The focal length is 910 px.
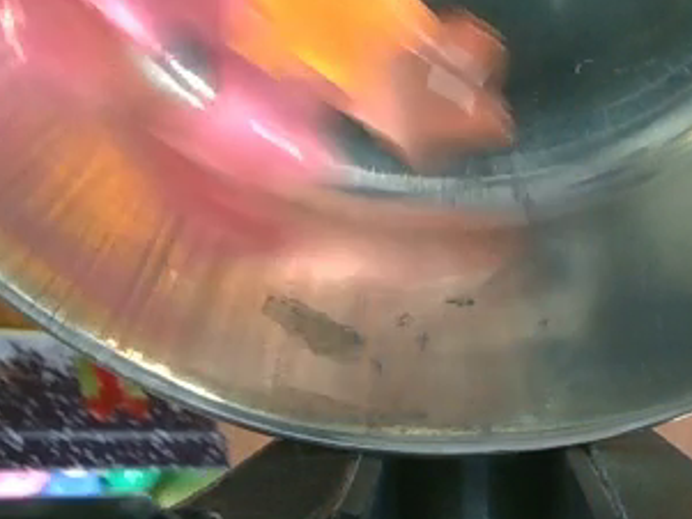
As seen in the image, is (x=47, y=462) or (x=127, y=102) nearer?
(x=127, y=102)

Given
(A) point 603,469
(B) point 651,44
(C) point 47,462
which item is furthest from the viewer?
(C) point 47,462

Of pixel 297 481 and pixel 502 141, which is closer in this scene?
pixel 297 481

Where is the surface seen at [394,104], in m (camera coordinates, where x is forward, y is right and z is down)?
(0.111, 0.006, -0.019)

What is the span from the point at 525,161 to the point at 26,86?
5.7 centimetres

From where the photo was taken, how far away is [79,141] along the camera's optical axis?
0.10 meters

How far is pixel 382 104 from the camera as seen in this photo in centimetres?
11.1

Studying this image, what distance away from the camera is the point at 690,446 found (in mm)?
545

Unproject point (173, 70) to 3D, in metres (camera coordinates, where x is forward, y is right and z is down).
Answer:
(0.111, -0.020, -0.023)

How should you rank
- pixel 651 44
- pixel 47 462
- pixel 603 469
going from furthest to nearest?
pixel 47 462
pixel 651 44
pixel 603 469

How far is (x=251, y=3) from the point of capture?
0.365 feet

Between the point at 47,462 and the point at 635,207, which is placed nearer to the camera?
the point at 635,207

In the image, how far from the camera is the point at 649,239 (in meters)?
0.10

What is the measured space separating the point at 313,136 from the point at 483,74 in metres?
0.02

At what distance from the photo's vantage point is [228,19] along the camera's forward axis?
0.366 ft

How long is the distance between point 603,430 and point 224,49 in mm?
63

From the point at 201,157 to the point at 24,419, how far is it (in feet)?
0.62

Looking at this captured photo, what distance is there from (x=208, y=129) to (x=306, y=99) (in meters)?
0.01

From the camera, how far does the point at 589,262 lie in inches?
3.97

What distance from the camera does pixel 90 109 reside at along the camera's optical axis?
105 mm

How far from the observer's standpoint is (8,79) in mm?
100

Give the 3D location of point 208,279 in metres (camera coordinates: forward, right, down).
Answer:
(0.101, -0.015, 0.002)

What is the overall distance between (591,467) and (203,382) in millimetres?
39
